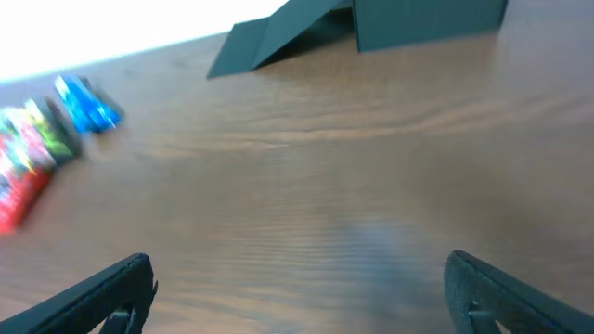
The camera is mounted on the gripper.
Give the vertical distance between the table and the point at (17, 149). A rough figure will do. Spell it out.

Four centimetres.

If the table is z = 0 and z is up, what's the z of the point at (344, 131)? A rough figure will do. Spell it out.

Zero centimetres.

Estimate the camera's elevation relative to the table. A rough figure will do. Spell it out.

Twenty-two centimetres.

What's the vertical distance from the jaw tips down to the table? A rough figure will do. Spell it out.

Thirteen centimetres.

